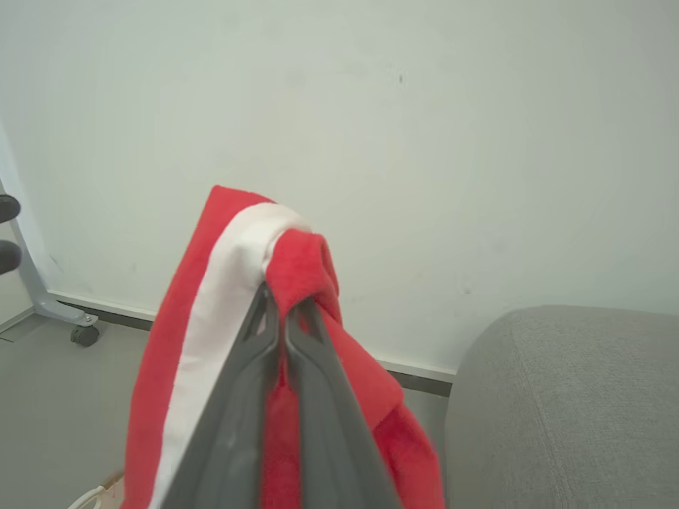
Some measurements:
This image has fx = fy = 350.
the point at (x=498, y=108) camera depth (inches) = 20.1
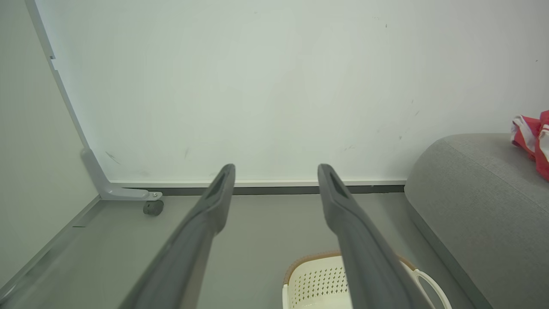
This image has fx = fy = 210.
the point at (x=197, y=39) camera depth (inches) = 21.8
